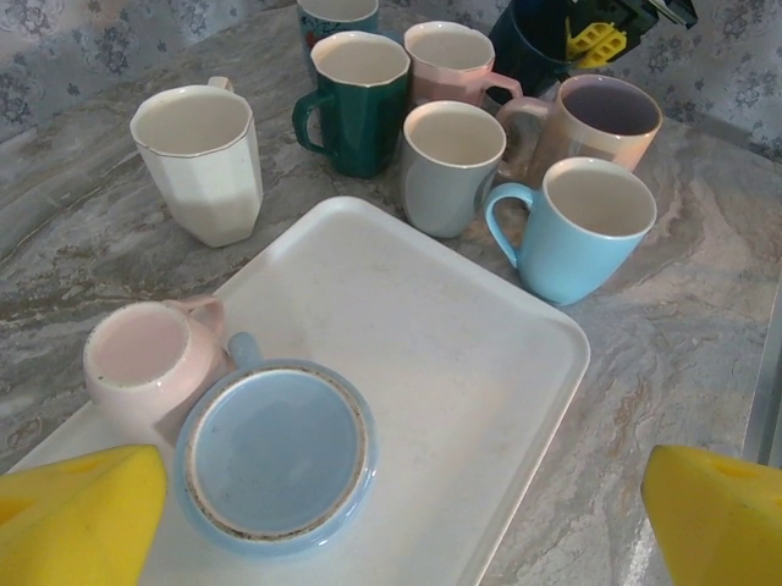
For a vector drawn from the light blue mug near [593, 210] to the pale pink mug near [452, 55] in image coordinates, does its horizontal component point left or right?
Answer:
left
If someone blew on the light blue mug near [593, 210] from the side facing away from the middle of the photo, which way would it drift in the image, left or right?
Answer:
left
